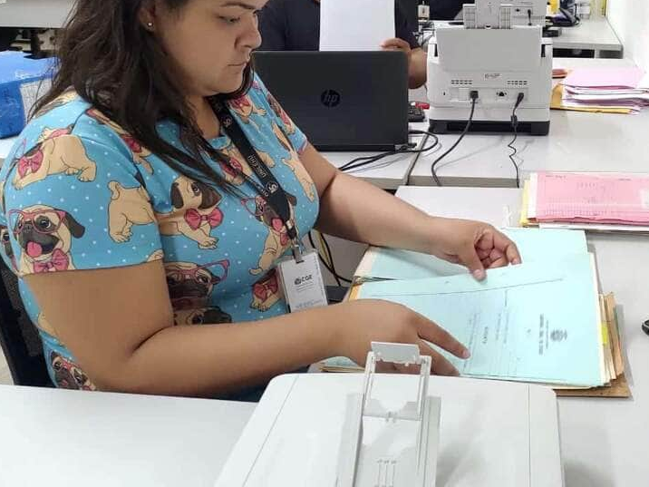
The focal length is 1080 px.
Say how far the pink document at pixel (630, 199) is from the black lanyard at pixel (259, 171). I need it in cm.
65.2 centimeters.

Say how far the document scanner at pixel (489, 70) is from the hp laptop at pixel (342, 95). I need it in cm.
31.3 centimeters.

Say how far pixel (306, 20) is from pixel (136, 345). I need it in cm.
145.8 centimeters.

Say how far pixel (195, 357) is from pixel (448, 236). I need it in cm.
44.9 centimeters.

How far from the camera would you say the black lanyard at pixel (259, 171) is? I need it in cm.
154.3 centimeters.

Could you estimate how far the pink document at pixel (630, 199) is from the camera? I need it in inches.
71.9 inches.

